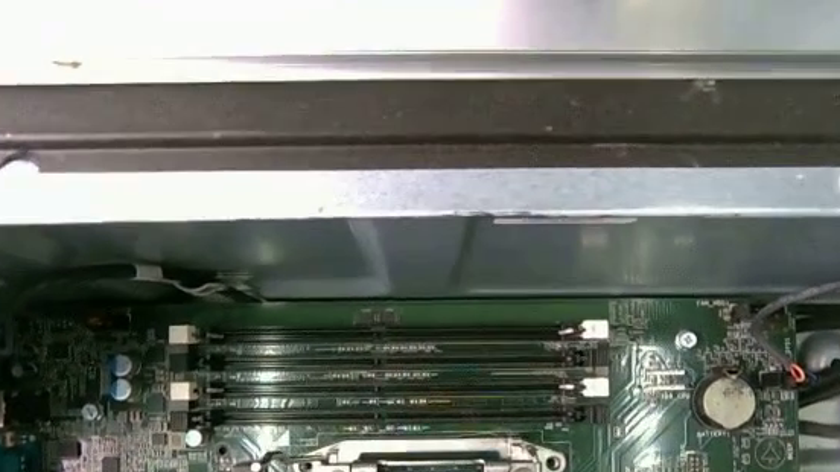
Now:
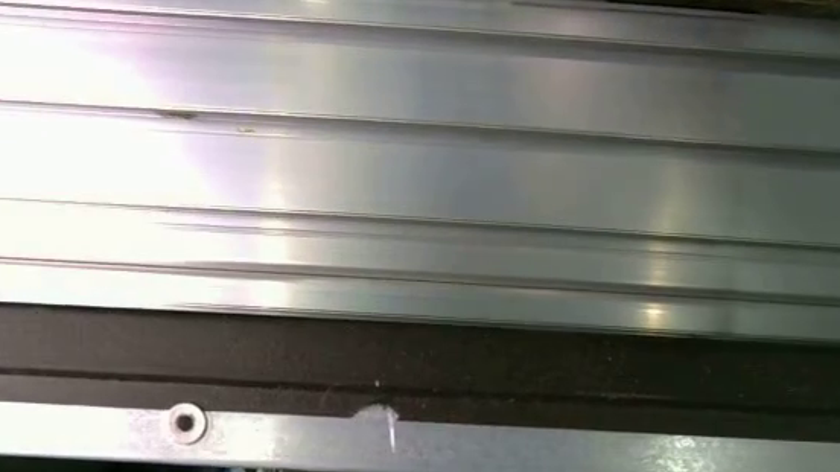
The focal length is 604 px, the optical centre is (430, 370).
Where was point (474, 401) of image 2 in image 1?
moved
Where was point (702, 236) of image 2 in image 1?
hidden
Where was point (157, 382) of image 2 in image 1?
moved
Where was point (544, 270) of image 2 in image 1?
hidden
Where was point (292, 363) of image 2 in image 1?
moved
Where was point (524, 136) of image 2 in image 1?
[395, 59]
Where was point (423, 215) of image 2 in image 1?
hidden
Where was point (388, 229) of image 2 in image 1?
hidden
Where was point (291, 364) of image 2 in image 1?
moved
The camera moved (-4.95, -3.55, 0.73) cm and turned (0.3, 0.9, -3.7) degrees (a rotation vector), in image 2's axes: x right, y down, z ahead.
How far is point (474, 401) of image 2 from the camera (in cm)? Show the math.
In image 1: it moved, so can't triangulate
Depth ≈ 7.3 cm
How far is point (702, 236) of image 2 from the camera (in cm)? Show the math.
In image 1: hidden, so can't triangulate
Depth ≈ 25.3 cm
